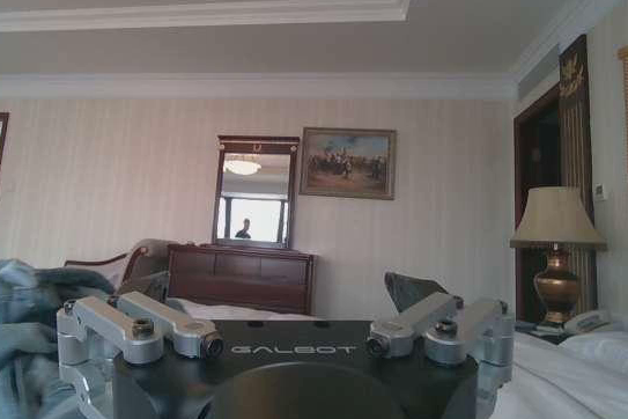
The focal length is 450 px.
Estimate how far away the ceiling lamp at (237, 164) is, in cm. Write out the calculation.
Real size: about 28.6 cm
Edges: (227, 161), (257, 171)
Apparent size = sqrt((257 - 227)^2 + (171 - 161)^2) = 32 px
Distance from the camera = focal length * real size / apparent size = 450 * 28.6 / 32 = 402.2 cm
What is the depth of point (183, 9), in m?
3.34
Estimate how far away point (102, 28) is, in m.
3.47
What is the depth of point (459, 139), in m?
3.80
